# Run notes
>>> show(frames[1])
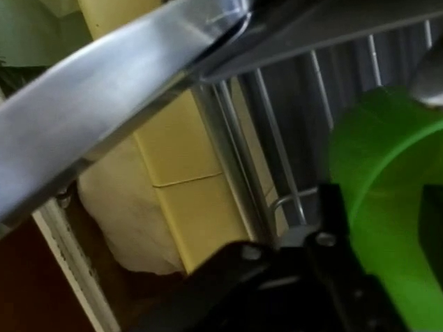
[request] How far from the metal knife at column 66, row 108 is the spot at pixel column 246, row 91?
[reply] about 16.2 cm
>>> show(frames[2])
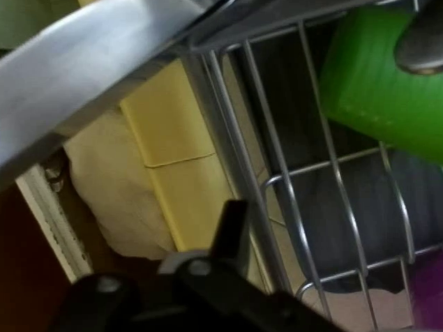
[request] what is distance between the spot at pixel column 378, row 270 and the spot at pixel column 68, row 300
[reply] about 28.9 cm
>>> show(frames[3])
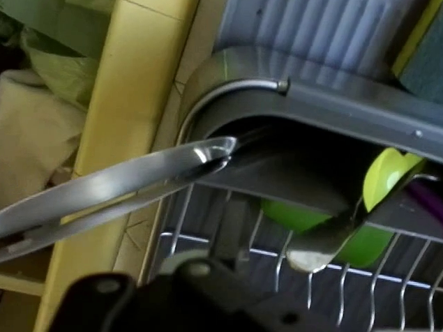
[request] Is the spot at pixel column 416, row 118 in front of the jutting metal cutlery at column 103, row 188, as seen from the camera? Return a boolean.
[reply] false
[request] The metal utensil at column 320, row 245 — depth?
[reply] about 26.4 cm
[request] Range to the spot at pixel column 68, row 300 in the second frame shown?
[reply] about 10.8 cm
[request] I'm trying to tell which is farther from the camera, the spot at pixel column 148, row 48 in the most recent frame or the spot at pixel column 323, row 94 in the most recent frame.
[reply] the spot at pixel column 148, row 48 in the most recent frame
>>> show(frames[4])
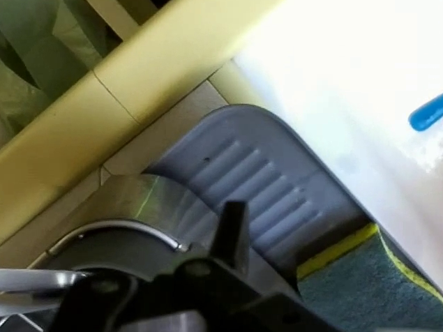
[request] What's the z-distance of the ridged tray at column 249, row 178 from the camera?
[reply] about 35.1 cm
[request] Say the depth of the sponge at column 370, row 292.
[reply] about 34.8 cm
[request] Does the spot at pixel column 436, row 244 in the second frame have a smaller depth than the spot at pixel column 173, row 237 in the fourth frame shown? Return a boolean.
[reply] false
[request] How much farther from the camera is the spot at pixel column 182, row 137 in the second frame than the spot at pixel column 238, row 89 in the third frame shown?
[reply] 5.5 cm
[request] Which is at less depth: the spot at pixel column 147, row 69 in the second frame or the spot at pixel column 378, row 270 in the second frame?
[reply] the spot at pixel column 147, row 69 in the second frame
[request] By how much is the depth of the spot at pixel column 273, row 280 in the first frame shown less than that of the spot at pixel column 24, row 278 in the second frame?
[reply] 98.1 cm
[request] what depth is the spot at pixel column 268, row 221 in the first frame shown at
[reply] about 25.2 cm
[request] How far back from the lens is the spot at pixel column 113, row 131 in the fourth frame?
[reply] about 39.0 cm
